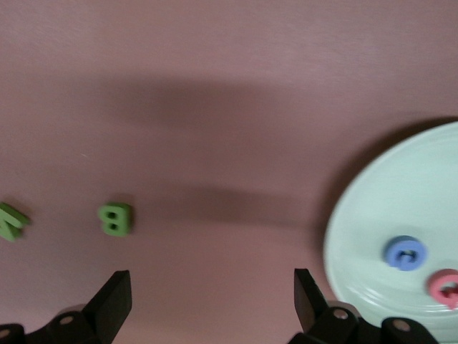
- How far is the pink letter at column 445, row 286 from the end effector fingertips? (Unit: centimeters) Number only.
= 22.2
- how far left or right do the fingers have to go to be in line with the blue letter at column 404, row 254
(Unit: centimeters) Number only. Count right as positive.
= 16.0
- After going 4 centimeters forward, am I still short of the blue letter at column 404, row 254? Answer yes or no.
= Yes
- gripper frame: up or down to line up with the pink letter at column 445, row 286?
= down
